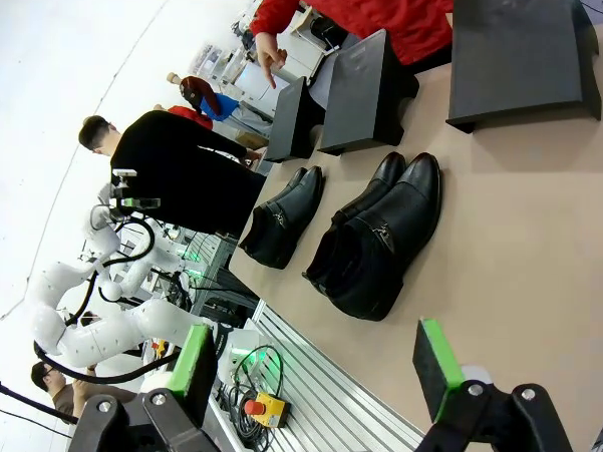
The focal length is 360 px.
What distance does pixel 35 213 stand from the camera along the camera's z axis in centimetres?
426.3

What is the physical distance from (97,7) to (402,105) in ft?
18.747

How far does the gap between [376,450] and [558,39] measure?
0.690 m

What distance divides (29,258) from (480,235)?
566.9cm

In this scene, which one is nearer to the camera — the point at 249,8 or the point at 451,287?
the point at 451,287

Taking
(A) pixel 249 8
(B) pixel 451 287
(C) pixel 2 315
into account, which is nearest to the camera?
(B) pixel 451 287

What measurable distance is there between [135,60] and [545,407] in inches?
231.70

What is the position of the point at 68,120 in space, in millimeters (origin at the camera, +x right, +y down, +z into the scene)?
(-3385, -1548, 4382)

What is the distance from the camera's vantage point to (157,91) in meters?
4.990

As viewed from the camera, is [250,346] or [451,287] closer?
[451,287]

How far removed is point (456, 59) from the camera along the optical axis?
466mm

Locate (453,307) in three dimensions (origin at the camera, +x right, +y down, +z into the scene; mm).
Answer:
(189, 101, 418)

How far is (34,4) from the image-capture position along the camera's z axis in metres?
3.670

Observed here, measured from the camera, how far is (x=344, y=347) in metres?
0.562

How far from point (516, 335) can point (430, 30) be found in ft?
2.388

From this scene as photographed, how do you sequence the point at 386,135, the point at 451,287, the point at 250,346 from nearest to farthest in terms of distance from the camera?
the point at 451,287
the point at 386,135
the point at 250,346

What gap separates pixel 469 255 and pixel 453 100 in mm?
220

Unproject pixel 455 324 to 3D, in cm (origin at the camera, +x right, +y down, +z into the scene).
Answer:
(18.7, 11.9, 40.6)

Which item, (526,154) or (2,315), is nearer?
(526,154)

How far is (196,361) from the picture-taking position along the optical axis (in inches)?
4.67

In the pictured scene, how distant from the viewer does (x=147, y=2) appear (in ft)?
14.920

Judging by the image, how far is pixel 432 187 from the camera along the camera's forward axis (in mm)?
506

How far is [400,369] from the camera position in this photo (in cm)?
44.6
